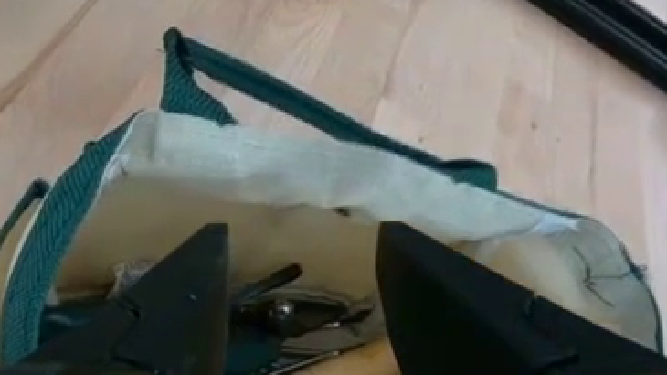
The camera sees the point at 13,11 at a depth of 30.0 centimetres.
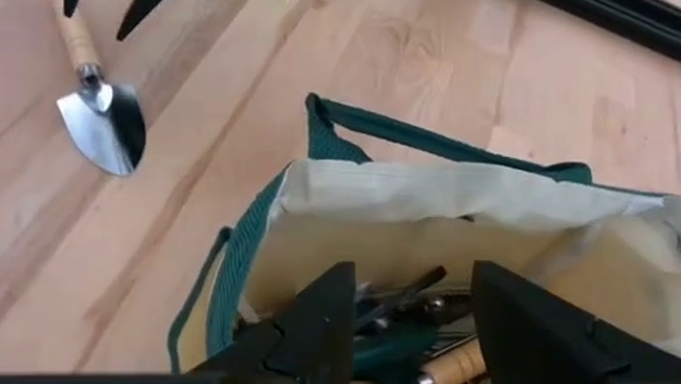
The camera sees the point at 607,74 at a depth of 46.5 centimetres.
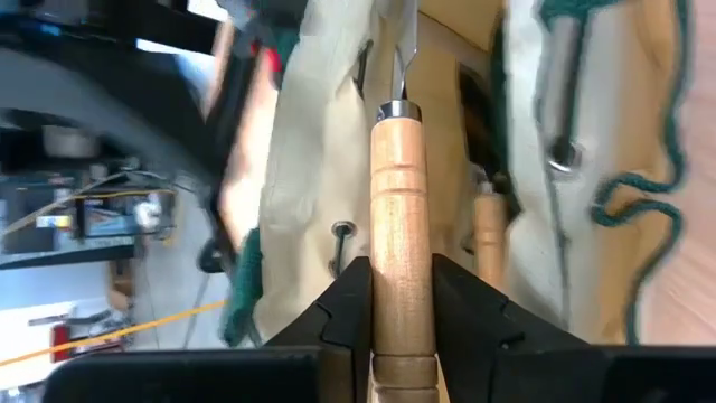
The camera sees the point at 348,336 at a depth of 6.1 centimetres.
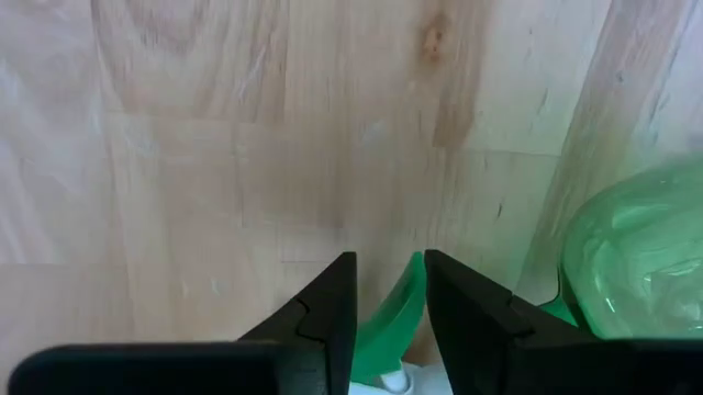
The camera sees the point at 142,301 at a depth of 12.4 centimetres.
